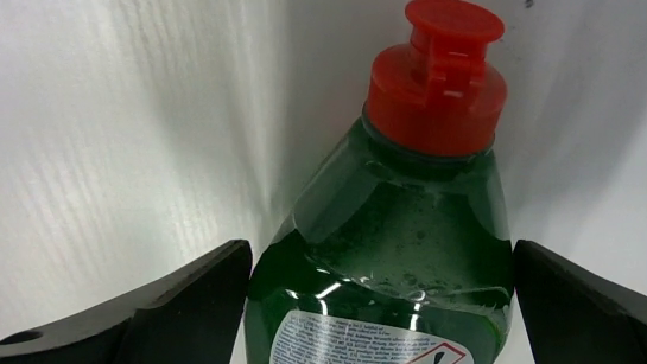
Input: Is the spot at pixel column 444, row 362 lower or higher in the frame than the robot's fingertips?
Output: The spot at pixel column 444, row 362 is lower in the frame.
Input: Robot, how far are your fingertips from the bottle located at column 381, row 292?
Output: I'd put it at 3.6 centimetres.
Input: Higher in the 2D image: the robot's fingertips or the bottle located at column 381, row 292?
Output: The robot's fingertips are higher in the 2D image.
